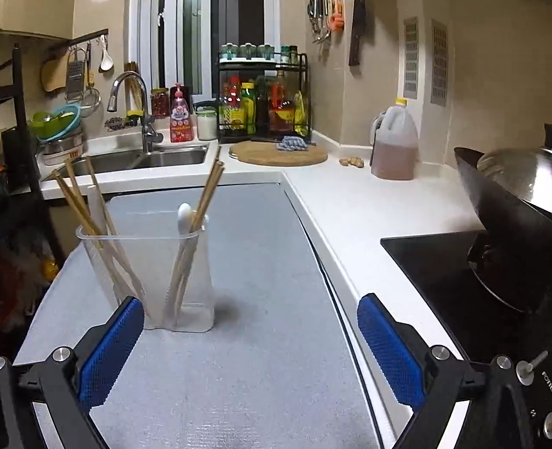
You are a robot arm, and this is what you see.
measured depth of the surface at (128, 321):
90 mm
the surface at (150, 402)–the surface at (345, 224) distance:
420 mm
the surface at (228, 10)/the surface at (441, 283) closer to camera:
the surface at (441, 283)
